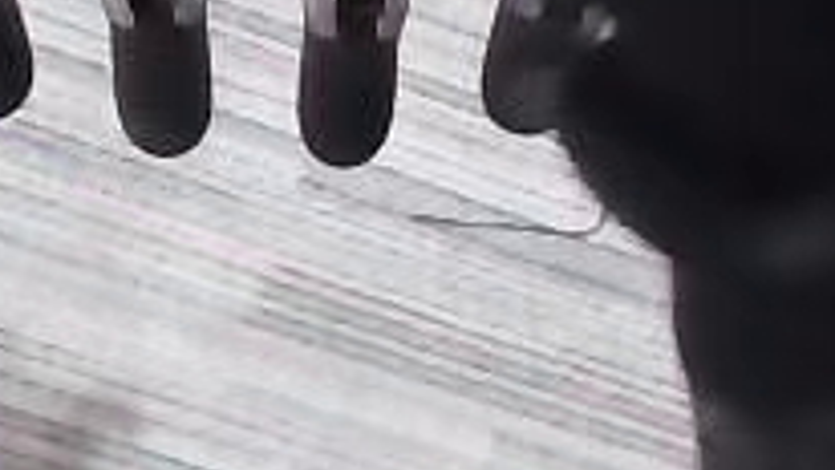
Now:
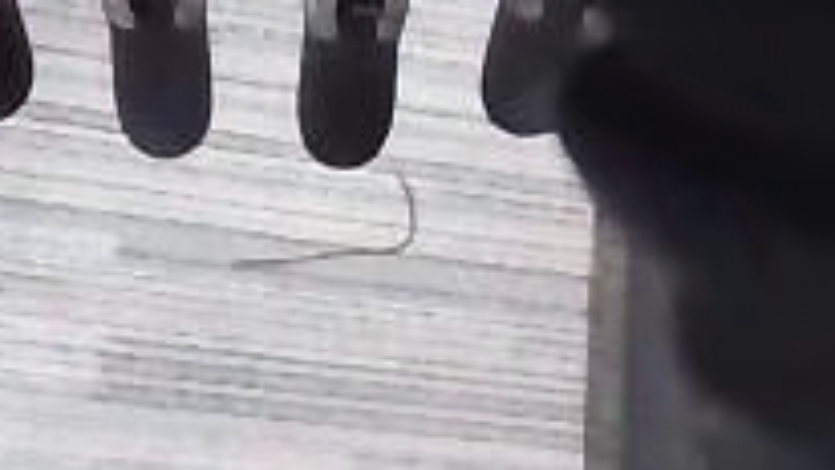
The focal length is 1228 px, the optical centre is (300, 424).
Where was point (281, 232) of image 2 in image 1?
[468, 194]
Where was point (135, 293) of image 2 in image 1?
[308, 225]
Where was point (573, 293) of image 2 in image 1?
hidden
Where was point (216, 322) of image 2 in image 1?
[383, 270]
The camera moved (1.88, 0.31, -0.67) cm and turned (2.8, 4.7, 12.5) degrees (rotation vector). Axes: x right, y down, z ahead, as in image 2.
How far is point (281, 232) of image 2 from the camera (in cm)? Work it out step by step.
Same point in image 1: (468, 194)
Lens distortion: small
With the camera's turn undone = (468, 194) rotated by (-2.8, -4.7, -12.5) degrees = (320, 237)
Parallax in x = 320 - 281 = 39 px
Pixels from centre = 320 - 300 = 20 px
Depth = (focal length * move right - pixels from centre * move ahead) / parallax = (1228 * 1.88 - 20 * (-0.67)) / 39 = (2308.64 - (-13.4)) / 39 = 2322.04 / 39 = 59.5 cm
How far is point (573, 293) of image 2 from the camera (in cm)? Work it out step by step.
Same point in image 1: hidden, so can't triangulate
Depth by eye: about 62.0 cm
